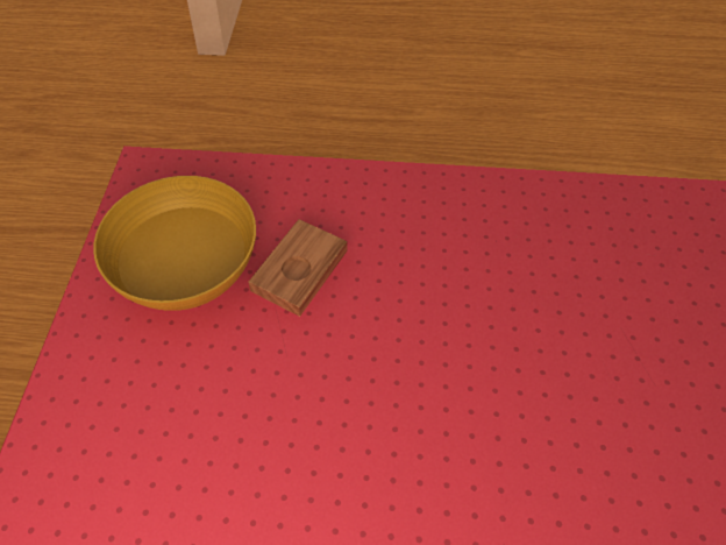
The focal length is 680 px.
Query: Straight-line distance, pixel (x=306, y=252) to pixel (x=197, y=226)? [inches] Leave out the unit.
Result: 5
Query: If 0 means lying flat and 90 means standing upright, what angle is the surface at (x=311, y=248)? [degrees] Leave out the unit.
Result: 0
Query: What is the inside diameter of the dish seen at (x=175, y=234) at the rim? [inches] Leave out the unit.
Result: 6
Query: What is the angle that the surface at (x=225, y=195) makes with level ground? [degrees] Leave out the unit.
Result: 73
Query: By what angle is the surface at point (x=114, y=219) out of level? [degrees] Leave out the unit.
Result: 74
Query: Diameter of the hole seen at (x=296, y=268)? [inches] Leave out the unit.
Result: 1
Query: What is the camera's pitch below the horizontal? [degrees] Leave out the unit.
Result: 55
